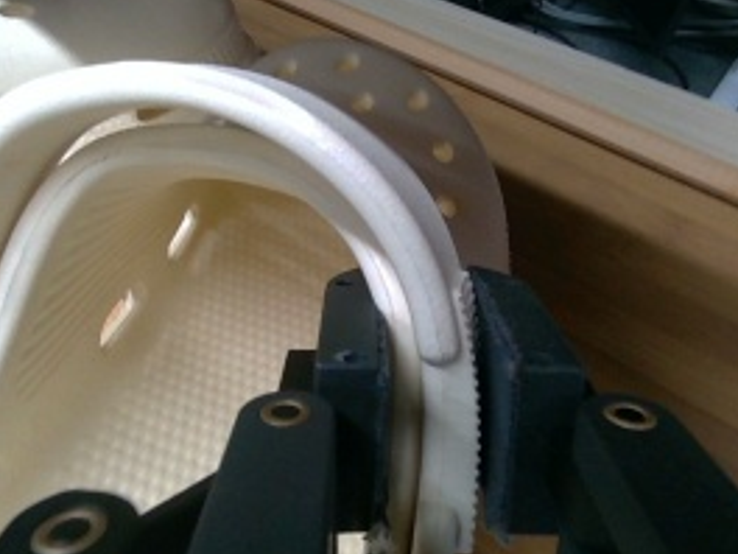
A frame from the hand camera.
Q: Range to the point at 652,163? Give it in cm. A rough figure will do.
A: 26 centimetres.
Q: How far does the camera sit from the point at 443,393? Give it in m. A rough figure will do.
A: 0.08 metres.
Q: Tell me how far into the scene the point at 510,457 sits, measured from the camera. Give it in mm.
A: 74 millimetres.
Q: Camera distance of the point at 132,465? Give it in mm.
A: 169 millimetres.
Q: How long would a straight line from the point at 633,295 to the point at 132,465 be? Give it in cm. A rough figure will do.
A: 17 centimetres.
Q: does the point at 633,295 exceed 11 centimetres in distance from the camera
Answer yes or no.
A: Yes.
